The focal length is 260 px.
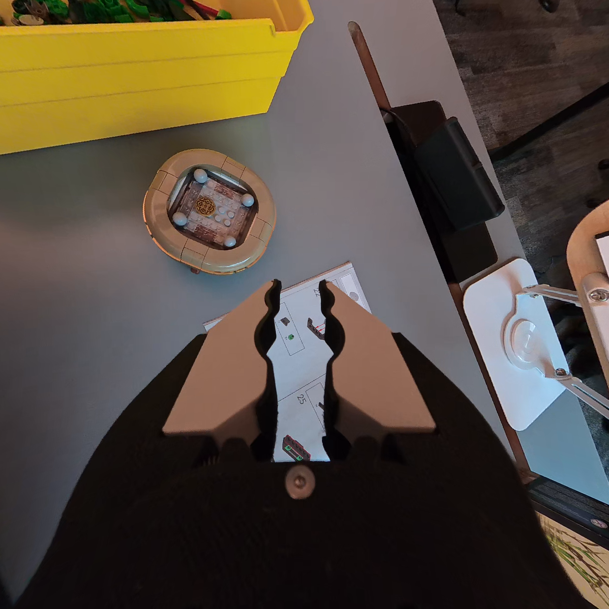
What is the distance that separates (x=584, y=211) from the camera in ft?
5.86

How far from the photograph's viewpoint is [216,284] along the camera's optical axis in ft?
0.82

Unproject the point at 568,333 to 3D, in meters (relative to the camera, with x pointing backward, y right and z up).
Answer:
(-1.594, 1.650, -0.183)

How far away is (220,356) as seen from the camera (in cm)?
8.5

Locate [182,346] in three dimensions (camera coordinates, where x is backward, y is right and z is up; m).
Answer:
(-0.235, -0.112, -0.038)

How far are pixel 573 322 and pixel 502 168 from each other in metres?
1.05

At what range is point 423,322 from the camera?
1.087 feet

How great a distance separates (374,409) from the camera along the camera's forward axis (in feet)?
0.22

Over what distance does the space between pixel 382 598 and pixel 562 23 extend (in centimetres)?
340.8

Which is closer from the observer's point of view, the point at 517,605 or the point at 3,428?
the point at 517,605

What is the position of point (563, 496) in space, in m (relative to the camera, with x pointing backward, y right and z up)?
(-0.308, 0.312, -0.232)

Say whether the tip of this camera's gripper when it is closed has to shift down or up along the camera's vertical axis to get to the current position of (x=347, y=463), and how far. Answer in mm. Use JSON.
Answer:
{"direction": "down", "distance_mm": 46}

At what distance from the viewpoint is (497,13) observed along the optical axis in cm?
163.9

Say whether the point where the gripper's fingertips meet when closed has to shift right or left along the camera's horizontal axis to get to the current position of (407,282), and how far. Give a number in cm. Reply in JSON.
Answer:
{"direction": "right", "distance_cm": 13.3}

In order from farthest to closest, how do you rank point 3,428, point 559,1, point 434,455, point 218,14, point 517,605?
point 559,1
point 218,14
point 3,428
point 434,455
point 517,605

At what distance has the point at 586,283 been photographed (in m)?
0.23

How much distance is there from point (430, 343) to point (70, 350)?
374 mm

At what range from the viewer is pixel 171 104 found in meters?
0.21

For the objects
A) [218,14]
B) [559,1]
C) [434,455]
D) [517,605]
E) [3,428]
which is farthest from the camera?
[559,1]

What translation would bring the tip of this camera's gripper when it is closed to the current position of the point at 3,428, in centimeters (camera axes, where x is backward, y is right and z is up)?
(-3.6, -22.2, -10.5)

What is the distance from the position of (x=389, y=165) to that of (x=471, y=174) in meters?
0.10

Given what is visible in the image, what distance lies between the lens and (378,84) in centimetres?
33.9

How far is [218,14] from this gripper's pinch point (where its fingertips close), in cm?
30.3

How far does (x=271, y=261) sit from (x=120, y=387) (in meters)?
0.18

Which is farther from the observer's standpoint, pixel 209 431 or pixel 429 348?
pixel 429 348

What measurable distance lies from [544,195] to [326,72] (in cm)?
206.8

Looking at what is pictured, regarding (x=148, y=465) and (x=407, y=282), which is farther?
(x=407, y=282)
